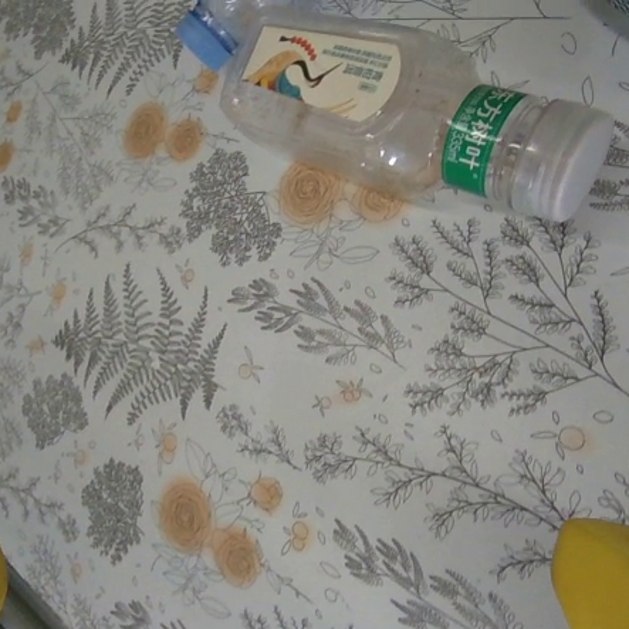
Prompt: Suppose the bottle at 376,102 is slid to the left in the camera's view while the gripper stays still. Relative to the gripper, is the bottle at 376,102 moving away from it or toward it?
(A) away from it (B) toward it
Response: B

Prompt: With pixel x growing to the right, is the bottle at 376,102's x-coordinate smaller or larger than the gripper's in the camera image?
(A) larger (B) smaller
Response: A

